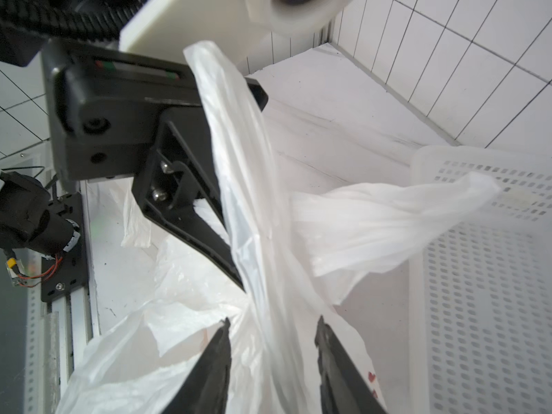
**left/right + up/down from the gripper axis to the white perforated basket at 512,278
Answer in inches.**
The gripper should go 14.2 inches right and 6.2 inches down.

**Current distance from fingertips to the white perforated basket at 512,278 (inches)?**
The white perforated basket at 512,278 is 17.6 inches away.

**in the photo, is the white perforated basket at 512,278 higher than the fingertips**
Yes.

